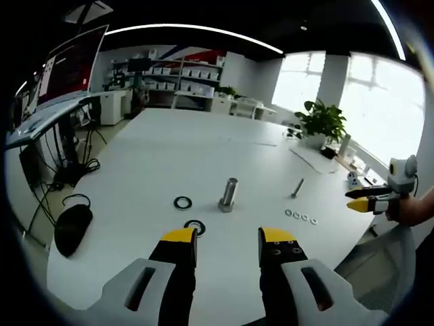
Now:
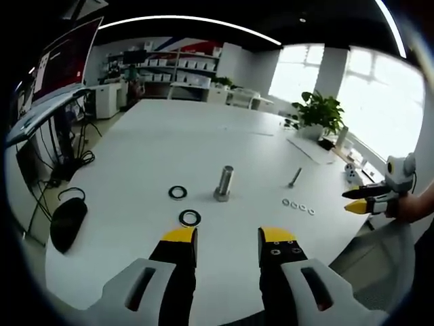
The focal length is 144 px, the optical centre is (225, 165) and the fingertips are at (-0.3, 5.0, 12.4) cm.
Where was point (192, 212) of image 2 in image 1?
[196, 222]
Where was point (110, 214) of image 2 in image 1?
[114, 222]
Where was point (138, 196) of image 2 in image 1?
[143, 205]
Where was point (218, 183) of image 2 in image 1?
[222, 194]
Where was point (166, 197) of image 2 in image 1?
[171, 208]
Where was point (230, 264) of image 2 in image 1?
[232, 271]
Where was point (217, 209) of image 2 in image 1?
[221, 220]
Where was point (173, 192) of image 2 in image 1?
[178, 202]
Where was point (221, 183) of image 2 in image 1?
[225, 194]
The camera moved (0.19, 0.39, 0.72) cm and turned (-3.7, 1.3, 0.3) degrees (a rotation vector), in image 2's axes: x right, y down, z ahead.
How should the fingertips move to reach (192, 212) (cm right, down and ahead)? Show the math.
Same point in image 1: (196, 222)
Lens distortion: small
With the camera's turn undone = (196, 222) rotated by (3.7, -1.3, -0.3) degrees = (194, 212)
Parallax in x = 194 - 192 = 2 px, too small to triangulate
Estimated depth ~ 23.1 cm
Right of the camera ~ -5.6 cm
Down from the camera ~ 8.0 cm
Offset = (right, down, depth) - fingertips = (-5.6, 8.0, 23.1) - (-0.3, 5.0, 12.4) = (-5.3, 3.0, 10.7) cm
Would the fingertips close on that exact spot? no
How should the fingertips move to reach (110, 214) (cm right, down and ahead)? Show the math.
Same point in image 1: (114, 222)
Lens distortion: too large to triangulate
Estimated depth ~ 17.4 cm
Right of the camera ~ -19.5 cm
Down from the camera ~ 8.3 cm
Offset = (right, down, depth) - fingertips = (-19.5, 8.3, 17.4) - (-0.3, 5.0, 12.4) = (-19.2, 3.3, 5.0) cm
Would the fingertips close on that exact spot? no
